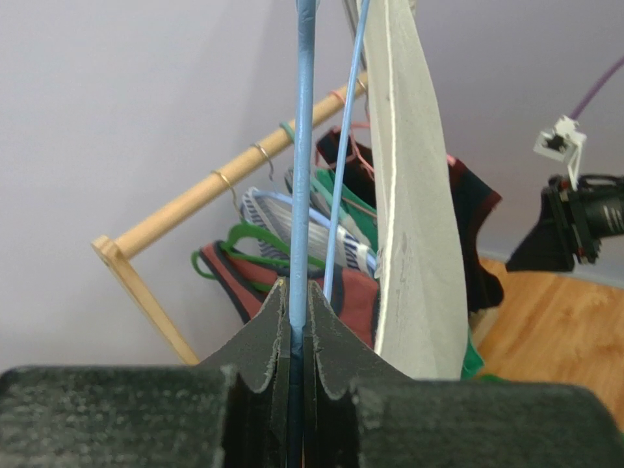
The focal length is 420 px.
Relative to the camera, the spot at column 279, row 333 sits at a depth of 3.7 inches.
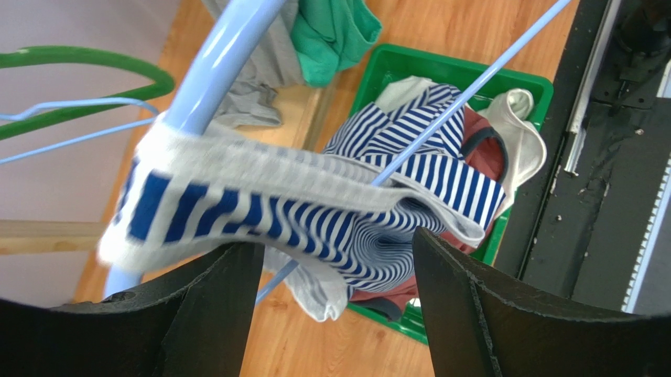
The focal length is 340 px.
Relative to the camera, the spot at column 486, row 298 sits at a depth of 3.0 inches.
